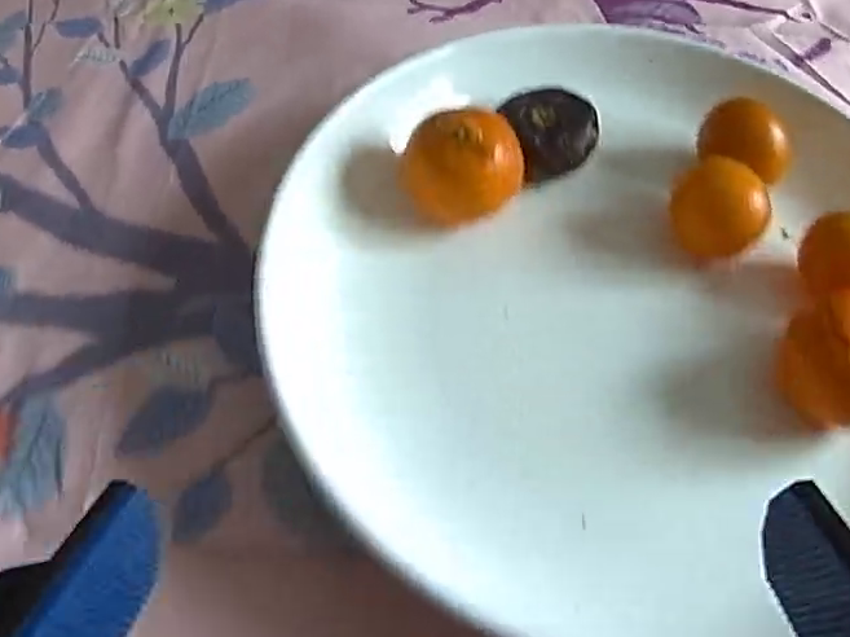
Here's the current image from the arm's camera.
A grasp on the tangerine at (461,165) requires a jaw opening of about 4.2 centimeters.
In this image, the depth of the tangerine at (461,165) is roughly 25.9 centimeters.
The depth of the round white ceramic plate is 23.7 centimeters.
